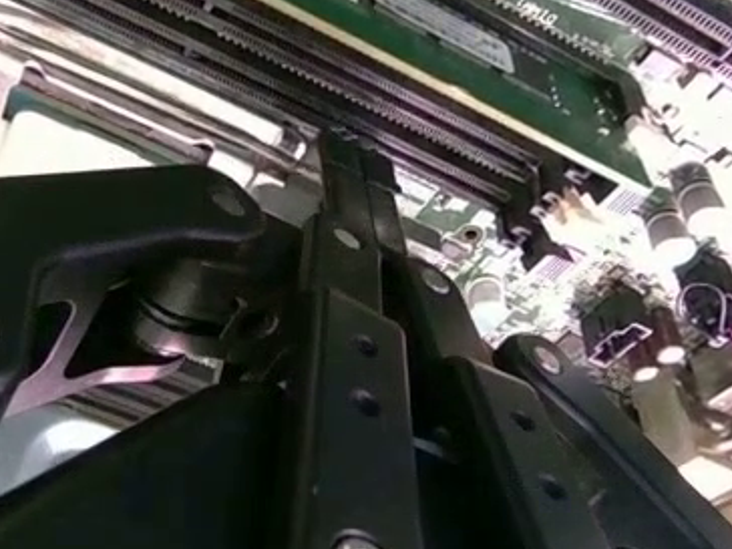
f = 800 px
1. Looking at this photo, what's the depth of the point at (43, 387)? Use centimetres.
Roughly 9.7 centimetres
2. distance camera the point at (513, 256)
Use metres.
Roughly 0.183 metres
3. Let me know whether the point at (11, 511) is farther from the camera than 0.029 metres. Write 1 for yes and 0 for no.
1
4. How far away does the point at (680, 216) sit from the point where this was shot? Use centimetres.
Roughly 17.2 centimetres
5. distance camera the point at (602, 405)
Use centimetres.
Roughly 11.7 centimetres
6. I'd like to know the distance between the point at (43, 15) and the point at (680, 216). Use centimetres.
Roughly 13.3 centimetres
